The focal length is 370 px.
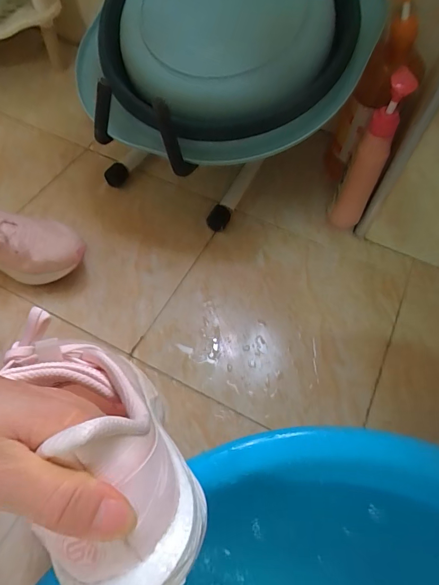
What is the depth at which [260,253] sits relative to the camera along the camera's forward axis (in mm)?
587

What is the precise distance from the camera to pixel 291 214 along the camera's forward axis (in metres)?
0.625

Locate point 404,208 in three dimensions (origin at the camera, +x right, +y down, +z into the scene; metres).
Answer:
(0.275, -0.125, 0.553)

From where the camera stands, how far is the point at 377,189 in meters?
0.550

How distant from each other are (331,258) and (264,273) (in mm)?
110

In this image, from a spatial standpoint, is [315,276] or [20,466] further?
[315,276]

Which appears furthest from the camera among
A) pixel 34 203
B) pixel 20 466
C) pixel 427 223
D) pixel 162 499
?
pixel 34 203

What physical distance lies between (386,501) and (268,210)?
45.6 centimetres

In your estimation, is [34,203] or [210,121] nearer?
[210,121]

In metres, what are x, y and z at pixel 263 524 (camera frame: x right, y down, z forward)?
(0.033, 0.175, 0.279)

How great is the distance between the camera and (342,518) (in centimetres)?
28.9

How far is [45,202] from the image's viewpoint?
624mm

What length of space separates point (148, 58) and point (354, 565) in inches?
22.45

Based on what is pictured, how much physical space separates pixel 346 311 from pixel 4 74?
845mm

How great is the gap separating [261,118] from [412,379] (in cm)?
38.0

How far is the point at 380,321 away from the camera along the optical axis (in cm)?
53.2

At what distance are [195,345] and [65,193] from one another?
36.5cm

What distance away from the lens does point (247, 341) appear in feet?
1.664

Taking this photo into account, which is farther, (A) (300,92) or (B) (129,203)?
(B) (129,203)

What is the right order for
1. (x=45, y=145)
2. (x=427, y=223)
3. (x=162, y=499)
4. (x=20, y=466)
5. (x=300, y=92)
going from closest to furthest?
(x=20, y=466), (x=162, y=499), (x=300, y=92), (x=427, y=223), (x=45, y=145)

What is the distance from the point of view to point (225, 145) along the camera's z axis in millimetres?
467

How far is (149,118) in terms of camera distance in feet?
1.540

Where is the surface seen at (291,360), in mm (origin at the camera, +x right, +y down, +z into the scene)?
(98, 91, 500)
